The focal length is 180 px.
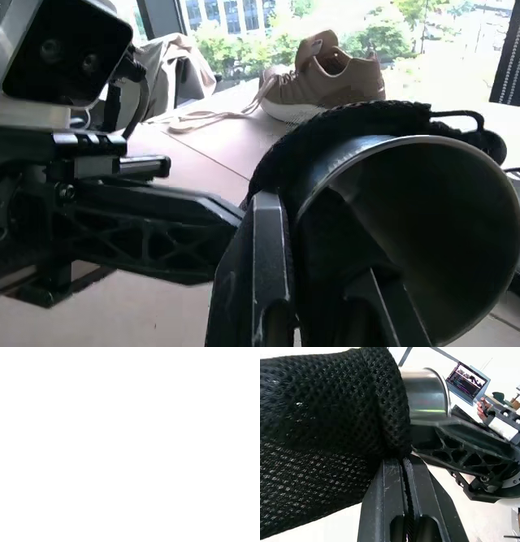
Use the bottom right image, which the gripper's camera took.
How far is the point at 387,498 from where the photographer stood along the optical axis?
60 mm

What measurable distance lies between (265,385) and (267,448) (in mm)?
27

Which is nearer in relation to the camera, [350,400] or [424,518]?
[424,518]

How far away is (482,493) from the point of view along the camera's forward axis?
0.428 feet

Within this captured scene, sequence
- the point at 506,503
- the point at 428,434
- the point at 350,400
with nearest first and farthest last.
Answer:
the point at 350,400
the point at 428,434
the point at 506,503

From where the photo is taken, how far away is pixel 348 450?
0.295 feet

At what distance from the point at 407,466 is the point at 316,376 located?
52 mm

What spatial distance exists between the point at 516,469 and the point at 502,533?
0.306 metres

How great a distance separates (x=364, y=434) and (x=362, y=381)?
0.023 metres

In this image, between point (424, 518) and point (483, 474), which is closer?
point (424, 518)

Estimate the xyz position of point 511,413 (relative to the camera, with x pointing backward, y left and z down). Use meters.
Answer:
(-0.116, -0.075, -0.019)

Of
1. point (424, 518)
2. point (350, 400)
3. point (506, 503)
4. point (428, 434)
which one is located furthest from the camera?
point (506, 503)

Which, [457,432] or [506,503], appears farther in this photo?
[506,503]

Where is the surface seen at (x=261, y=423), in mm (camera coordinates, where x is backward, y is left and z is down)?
(-70, 51, -8)

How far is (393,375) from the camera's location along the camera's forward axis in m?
0.079

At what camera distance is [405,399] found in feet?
0.266

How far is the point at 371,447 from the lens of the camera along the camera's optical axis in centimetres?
9.0

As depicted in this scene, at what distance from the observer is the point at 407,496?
65mm

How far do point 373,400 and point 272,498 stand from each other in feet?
0.224

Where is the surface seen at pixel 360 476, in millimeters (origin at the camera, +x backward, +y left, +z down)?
(-98, 16, 17)

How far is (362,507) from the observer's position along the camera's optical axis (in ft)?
0.206

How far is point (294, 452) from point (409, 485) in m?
0.054

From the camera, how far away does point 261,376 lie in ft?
0.228
